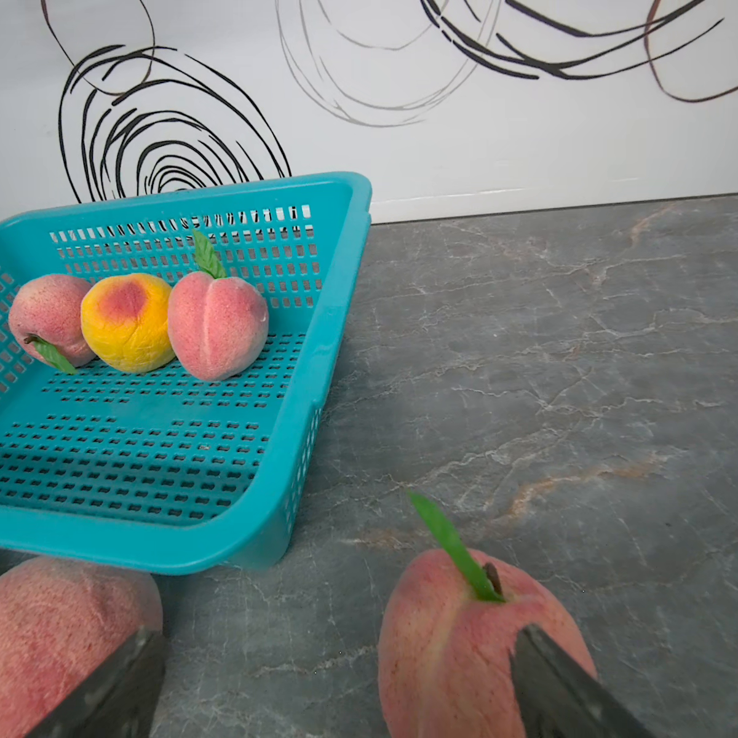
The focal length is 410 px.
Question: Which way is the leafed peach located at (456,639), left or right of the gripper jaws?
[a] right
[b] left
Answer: [a] right

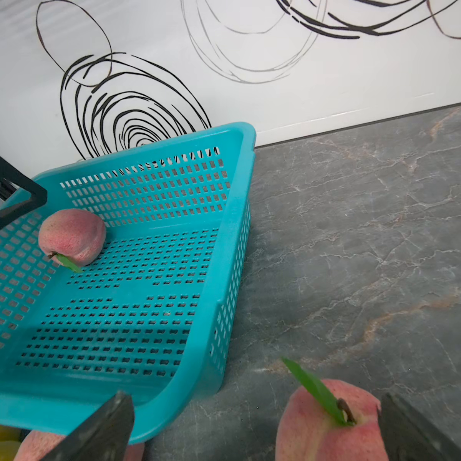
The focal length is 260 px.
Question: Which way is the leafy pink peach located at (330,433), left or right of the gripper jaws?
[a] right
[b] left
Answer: [a] right

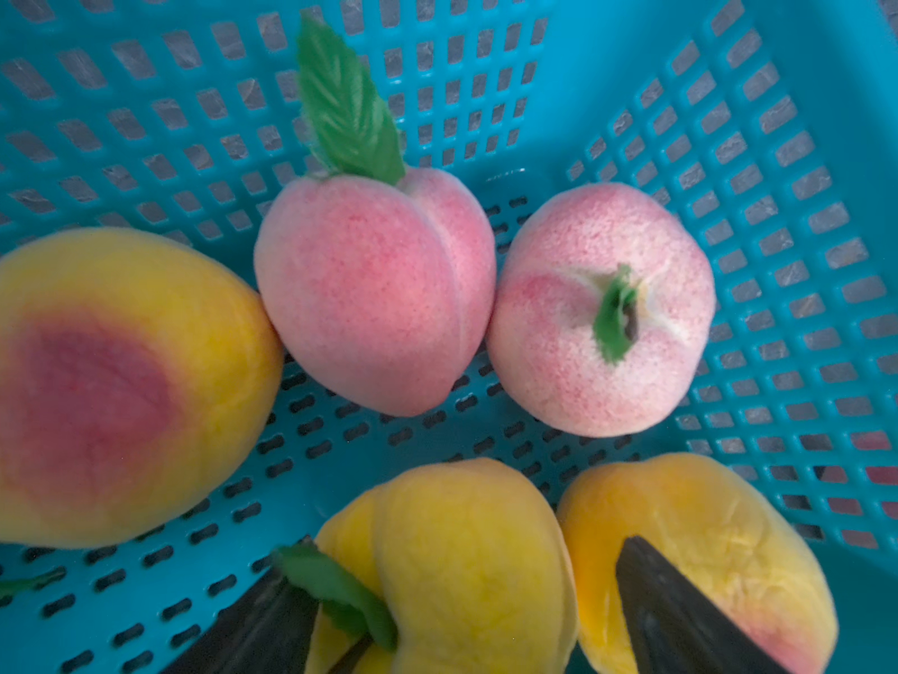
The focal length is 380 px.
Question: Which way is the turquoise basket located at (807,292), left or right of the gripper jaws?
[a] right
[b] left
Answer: [a] right

